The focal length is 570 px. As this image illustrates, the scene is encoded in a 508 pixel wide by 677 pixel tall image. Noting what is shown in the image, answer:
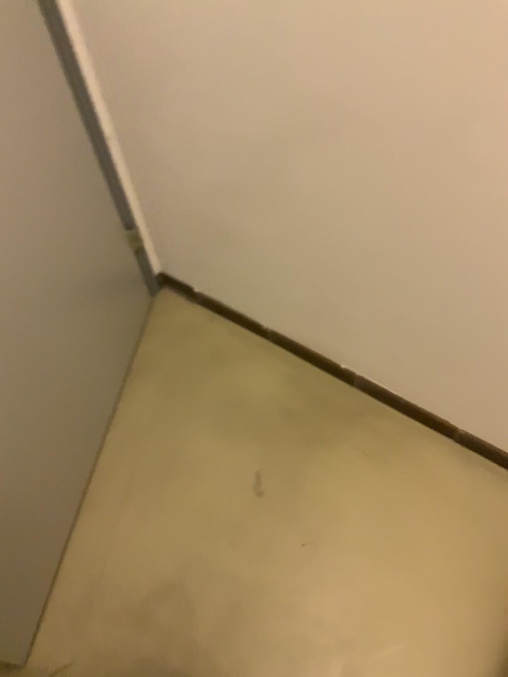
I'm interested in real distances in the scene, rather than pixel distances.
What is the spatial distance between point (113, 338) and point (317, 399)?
0.52 metres

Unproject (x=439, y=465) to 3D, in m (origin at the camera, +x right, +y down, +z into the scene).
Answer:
(0.42, 0.30, 1.28)

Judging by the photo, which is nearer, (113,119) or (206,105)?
(206,105)

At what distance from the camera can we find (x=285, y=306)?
1342mm

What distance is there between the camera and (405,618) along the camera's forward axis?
3.66 ft

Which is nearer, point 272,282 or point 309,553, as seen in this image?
point 309,553

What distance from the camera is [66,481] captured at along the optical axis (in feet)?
4.01

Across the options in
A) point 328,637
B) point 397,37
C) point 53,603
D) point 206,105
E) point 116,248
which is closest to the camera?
point 397,37

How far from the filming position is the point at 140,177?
4.25 ft

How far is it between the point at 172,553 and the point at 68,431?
1.12ft

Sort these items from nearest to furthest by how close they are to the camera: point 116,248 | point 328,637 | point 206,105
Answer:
1. point 206,105
2. point 328,637
3. point 116,248

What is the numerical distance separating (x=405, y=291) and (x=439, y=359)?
19 centimetres

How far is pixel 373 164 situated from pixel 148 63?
45 cm

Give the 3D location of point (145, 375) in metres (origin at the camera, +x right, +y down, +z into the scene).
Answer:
(-0.28, 0.12, 1.49)

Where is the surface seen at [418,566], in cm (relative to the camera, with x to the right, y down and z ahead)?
(34, 48, 117)

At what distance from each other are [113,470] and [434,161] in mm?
981

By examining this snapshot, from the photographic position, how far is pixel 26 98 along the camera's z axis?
37.1 inches

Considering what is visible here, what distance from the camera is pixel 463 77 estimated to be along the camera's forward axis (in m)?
0.69

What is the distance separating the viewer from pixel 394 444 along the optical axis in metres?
1.32

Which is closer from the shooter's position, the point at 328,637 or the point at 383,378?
the point at 328,637

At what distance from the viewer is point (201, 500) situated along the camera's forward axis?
1287 mm

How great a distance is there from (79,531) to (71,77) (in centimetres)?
95

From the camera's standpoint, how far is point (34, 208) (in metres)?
1.00
